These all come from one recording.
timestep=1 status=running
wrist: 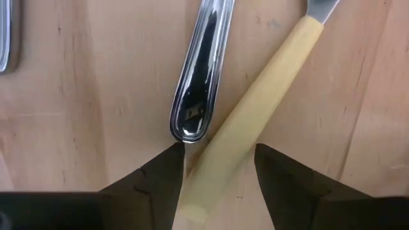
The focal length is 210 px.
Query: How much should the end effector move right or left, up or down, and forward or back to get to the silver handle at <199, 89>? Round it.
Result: 0.01 m left, 0.03 m up, 0.00 m back
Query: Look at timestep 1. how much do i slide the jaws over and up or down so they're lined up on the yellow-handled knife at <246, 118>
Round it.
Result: 0.01 m right, 0.02 m up
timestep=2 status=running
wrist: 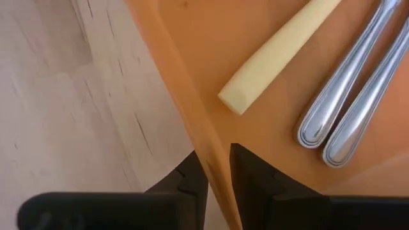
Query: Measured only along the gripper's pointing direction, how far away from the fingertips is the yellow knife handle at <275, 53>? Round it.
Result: 0.02 m
